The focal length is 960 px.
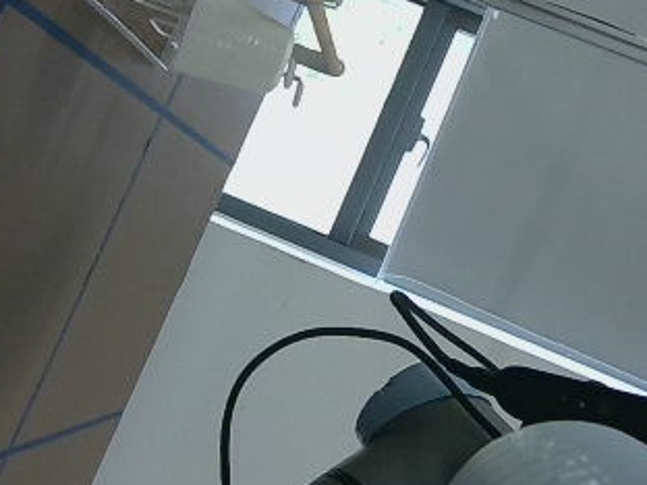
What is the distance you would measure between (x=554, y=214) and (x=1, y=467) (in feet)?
6.046

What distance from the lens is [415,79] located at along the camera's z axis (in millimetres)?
2819

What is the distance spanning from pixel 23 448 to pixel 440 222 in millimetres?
1693

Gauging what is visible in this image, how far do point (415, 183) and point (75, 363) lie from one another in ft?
5.356

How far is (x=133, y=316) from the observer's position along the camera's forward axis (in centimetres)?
126.4

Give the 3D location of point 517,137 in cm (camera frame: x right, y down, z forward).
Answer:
(52.9, -28.6, 259.7)

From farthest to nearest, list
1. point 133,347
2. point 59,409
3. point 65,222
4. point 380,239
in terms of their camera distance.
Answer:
point 380,239 → point 133,347 → point 59,409 → point 65,222

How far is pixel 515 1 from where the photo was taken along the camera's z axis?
140.2 cm

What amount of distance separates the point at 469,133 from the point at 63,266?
180.4 cm

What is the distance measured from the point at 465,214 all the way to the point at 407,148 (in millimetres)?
327

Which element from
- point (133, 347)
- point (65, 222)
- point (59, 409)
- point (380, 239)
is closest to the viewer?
point (65, 222)

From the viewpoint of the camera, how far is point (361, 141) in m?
2.839

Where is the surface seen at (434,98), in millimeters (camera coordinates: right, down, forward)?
(327, -425, 2815)

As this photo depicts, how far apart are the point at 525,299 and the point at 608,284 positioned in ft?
0.736

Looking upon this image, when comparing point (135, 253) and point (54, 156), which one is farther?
point (135, 253)

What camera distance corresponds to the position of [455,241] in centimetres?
260.8

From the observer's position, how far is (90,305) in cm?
108.8

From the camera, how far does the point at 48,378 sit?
1059 mm

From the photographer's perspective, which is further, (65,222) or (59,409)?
(59,409)

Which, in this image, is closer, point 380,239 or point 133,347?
point 133,347

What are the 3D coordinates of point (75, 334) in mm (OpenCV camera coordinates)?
(-272, 101, 1082)

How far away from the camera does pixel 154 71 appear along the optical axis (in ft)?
3.196

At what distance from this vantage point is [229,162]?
4.606 feet
